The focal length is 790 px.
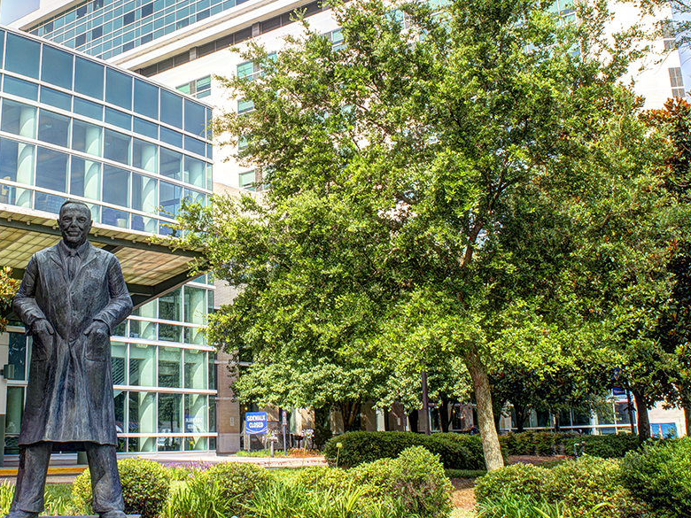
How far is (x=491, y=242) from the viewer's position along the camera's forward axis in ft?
52.3

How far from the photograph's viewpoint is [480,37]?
593 inches

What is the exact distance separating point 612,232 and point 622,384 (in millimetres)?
13387

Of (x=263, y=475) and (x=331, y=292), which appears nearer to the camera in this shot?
(x=263, y=475)

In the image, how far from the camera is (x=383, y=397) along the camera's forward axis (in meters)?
32.6

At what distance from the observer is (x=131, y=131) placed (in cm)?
2762

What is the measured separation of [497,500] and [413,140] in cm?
679

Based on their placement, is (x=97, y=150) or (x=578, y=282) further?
(x=97, y=150)

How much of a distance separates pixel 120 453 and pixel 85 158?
36.5ft

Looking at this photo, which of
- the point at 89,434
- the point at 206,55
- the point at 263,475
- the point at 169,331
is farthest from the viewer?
the point at 206,55

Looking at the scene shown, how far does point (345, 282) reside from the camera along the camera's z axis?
15.8 meters

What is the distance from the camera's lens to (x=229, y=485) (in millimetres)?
12512

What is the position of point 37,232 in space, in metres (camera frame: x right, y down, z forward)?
(-8.29, -0.70, 20.31)

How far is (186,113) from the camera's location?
99.8 feet

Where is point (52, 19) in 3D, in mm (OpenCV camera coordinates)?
(-26620, -21728, 67111)

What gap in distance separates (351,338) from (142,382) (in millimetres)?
15928

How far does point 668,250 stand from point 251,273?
418 inches

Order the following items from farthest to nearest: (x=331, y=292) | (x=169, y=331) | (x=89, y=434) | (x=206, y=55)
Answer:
(x=206, y=55) → (x=169, y=331) → (x=331, y=292) → (x=89, y=434)

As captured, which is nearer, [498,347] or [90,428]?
[90,428]

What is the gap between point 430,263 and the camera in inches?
619

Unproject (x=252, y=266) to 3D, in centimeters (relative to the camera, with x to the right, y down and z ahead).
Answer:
(-206, 13, 1696)

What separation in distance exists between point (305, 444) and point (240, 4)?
3165cm

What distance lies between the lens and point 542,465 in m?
12.7
